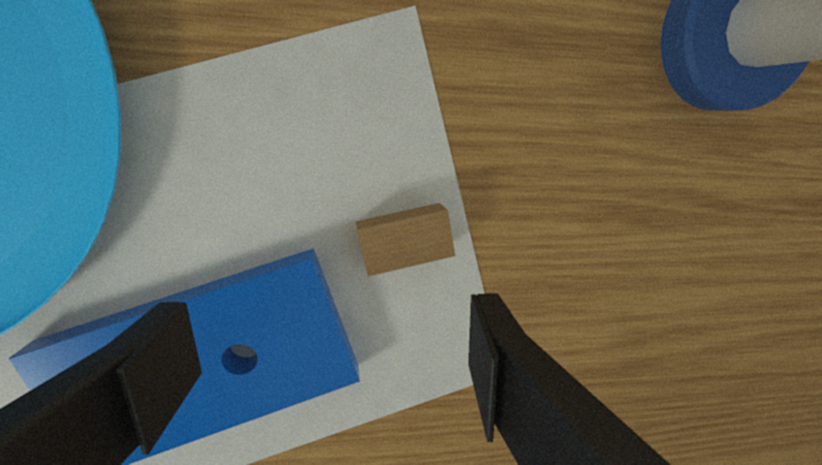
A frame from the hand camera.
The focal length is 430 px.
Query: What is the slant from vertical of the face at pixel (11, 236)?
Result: around 90°
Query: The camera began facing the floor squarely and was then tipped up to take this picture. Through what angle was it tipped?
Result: around 18°
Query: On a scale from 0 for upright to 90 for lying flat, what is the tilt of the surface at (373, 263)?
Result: around 90°
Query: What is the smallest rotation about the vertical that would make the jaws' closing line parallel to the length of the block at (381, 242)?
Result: around 10°
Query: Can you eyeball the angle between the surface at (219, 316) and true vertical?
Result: around 90°
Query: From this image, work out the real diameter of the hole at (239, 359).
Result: around 1.9 cm
